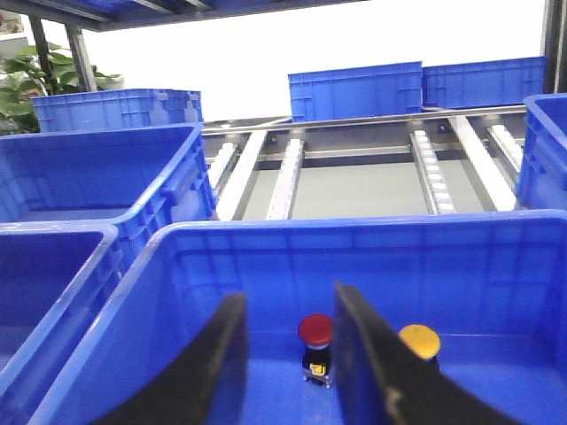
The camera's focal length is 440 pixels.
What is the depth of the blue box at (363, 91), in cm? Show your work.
Actual size ≈ 42.2 cm
Edge pixels: (291, 99), (420, 86)
Size in the image = √((420 - 291)² + (99 - 86)²) = 130 px
Distance = focal length × actual size / size in the image = 440 × 42.2 / 130 = 142.8 cm
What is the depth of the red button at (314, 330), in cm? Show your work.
Actual size ≈ 3.3 cm
Edge pixels: (314, 313), (314, 344)
Size in the image = 344 - 313 = 31 px
Distance = focal length × actual size / size in the image = 440 × 3.3 / 31 = 46.8 cm
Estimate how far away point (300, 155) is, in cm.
106.6
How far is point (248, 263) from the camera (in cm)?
49.2
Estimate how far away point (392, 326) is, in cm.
51.2
